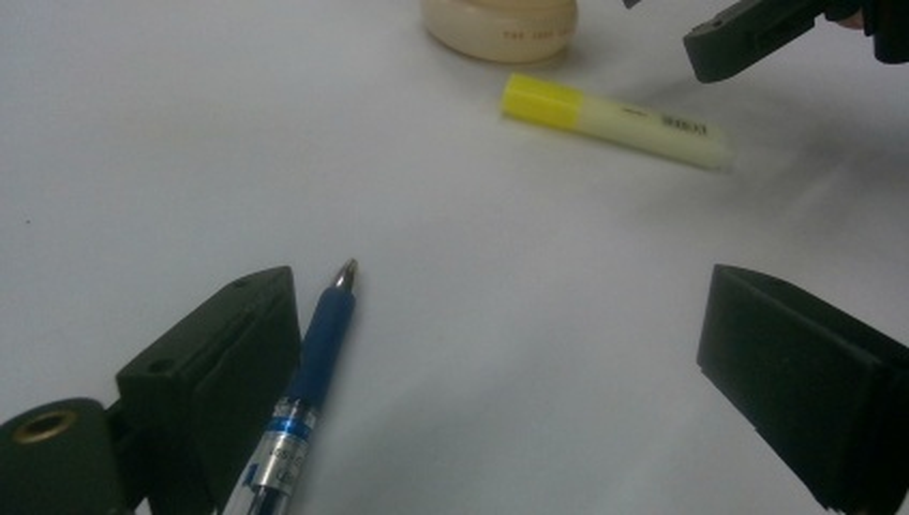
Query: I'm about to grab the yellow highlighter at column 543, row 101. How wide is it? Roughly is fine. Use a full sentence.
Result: To grasp the yellow highlighter at column 543, row 101, the gripper must open about 2 centimetres.
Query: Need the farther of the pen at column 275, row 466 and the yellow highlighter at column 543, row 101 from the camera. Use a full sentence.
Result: In this photo, of the pen at column 275, row 466 and the yellow highlighter at column 543, row 101, the more distant one is the yellow highlighter.
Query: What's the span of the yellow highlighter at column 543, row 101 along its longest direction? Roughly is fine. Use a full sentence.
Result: Based on the photo, the length of the yellow highlighter at column 543, row 101 is estimated at 12 centimetres.
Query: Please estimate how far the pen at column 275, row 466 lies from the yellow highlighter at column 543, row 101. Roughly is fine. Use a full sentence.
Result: The direct distance between the pen at column 275, row 466 and the yellow highlighter at column 543, row 101 works out to 20 centimetres.
